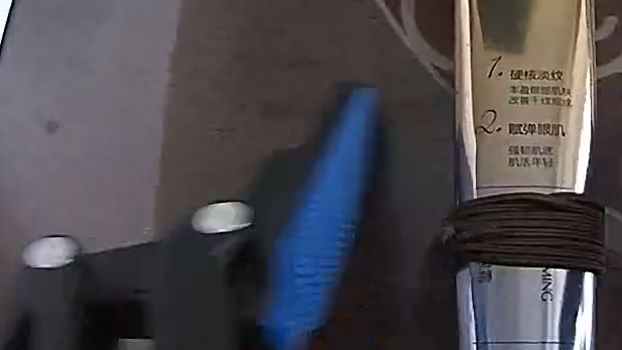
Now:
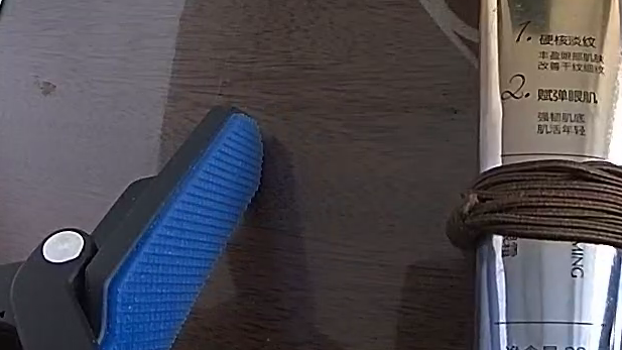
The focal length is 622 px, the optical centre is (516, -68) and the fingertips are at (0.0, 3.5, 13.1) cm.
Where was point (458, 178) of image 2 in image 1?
[438, 206]
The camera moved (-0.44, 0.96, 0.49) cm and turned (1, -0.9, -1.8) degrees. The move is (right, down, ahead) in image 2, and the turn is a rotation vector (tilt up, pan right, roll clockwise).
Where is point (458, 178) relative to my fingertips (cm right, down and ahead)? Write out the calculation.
In image 1: (438, 206)
Lens distortion: too large to triangulate
Estimated depth ≈ 11.0 cm
Right of the camera ≈ -1.1 cm
Down from the camera ≈ 4.6 cm
From the fingertips = (right, down, depth) − fingertips = (-1.1, 4.6, 11.0) − (0.0, 3.5, 13.1) = (-1.1, 1.1, -2.1) cm
Between the fingers? yes
